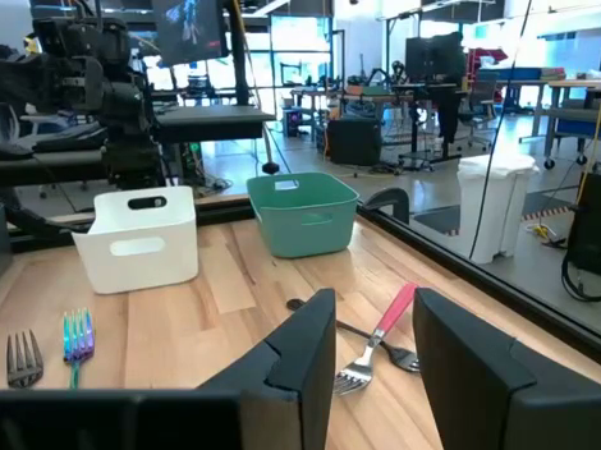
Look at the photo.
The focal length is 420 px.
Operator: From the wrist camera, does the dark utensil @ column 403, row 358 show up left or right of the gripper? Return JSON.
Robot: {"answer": "right"}
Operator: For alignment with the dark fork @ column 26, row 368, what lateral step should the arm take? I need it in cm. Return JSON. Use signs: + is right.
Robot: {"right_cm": -29.2}
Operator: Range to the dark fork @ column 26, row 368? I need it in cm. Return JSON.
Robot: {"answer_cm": 36.7}
